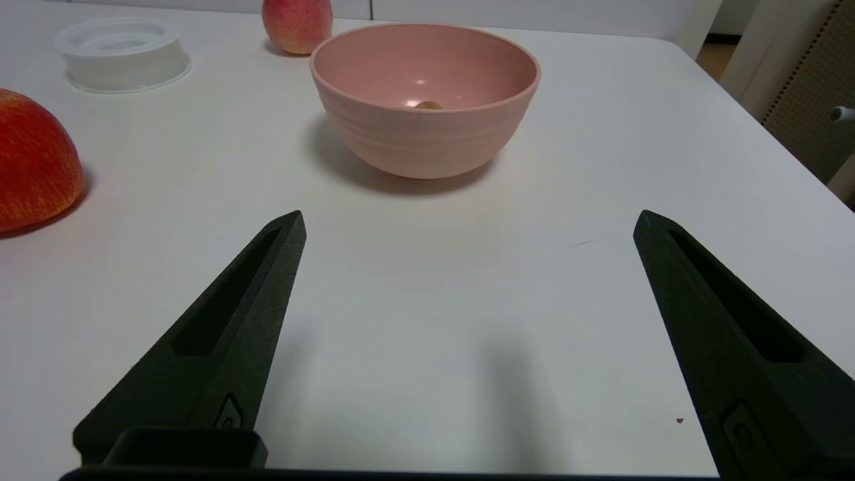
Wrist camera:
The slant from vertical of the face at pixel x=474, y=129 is 17 degrees.
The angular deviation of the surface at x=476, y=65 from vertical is 17 degrees.
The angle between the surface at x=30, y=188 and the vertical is 1 degree.
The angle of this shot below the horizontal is 43 degrees.
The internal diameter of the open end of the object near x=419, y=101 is 14.3 cm.
